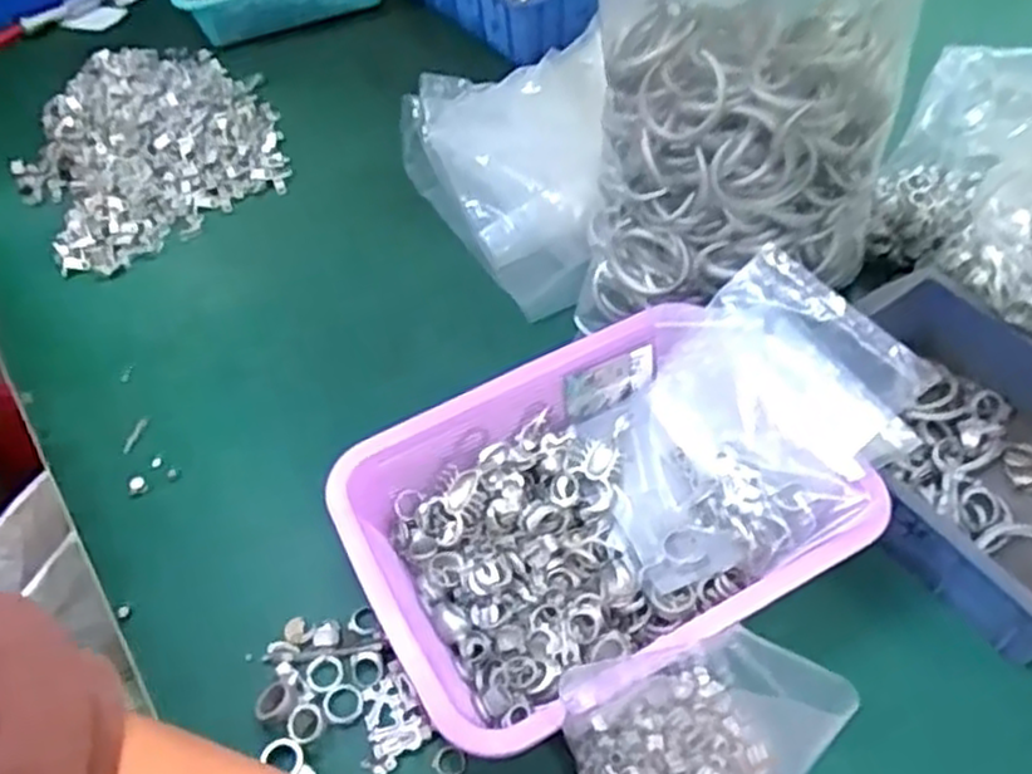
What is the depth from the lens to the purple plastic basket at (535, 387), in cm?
57.1
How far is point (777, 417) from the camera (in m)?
0.562
